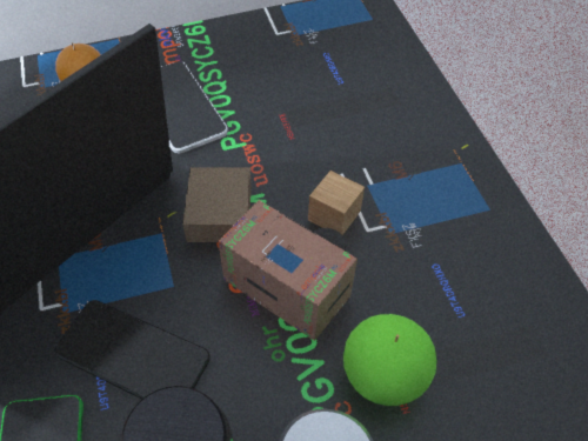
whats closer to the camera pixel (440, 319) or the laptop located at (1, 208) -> laptop located at (1, 208)
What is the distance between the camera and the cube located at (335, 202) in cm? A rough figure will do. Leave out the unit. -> 66
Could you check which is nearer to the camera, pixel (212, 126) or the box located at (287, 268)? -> box located at (287, 268)
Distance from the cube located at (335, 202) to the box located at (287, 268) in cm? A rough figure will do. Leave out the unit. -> 12
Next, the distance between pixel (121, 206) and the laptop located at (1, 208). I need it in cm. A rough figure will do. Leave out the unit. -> 17
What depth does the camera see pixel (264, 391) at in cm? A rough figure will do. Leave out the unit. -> 57
